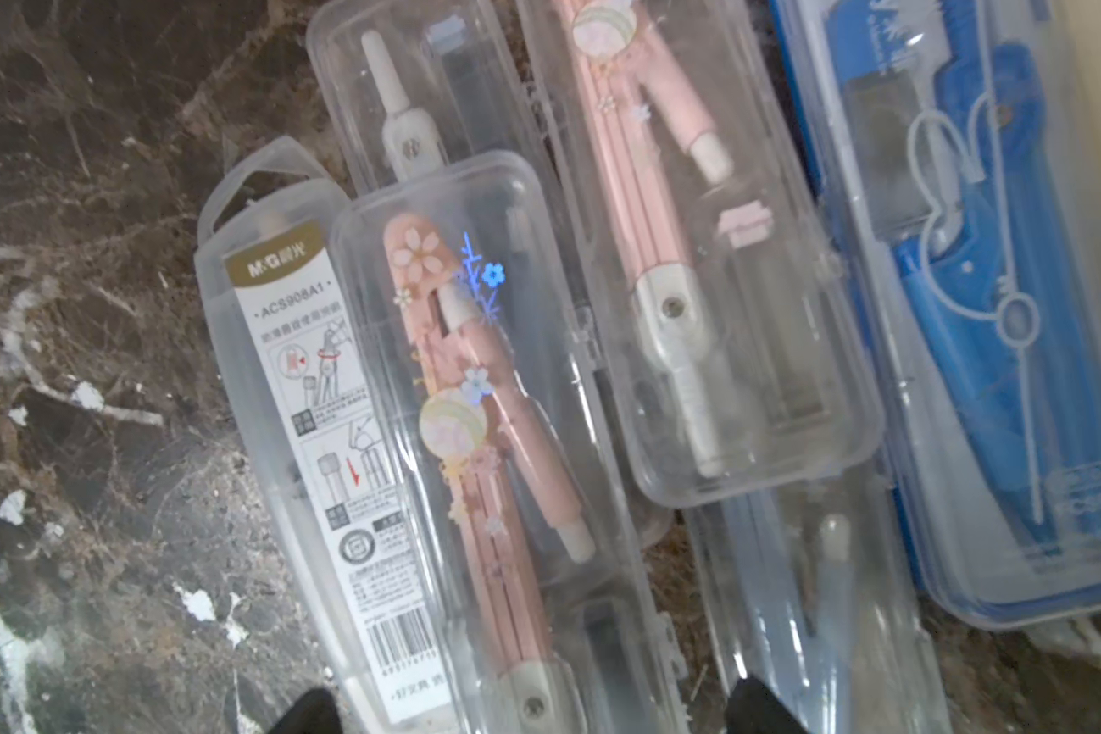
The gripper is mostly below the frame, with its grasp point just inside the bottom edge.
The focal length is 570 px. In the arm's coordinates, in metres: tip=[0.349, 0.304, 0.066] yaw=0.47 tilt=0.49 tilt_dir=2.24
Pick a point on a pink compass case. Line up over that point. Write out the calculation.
Pink compass case: at (511, 501)
Where the gripper would land: (544, 659)
Gap right in the picture ≈ -0.007 m
Gap up in the picture ≈ 0.030 m
Picture right, in the arm's axes = (cos(yaw), sin(yaw)) = (cos(0.47), sin(0.47)) = (0.892, 0.453)
Picture up, in the arm's axes = (-sin(yaw), cos(yaw)) = (-0.453, 0.892)
Move = gap right × picture right + gap up × picture up = -0.007 × (0.892, 0.453) + 0.030 × (-0.453, 0.892) = (-0.020, 0.024) m
Goal = tip + move = (0.349, 0.304) + (-0.020, 0.024) = (0.329, 0.328) m
Length of the move = √((-0.020)² + 0.024²) = 0.031 m
Lined up before the move (within 0.02 m)? 0.031 ≥ 0.02, so no
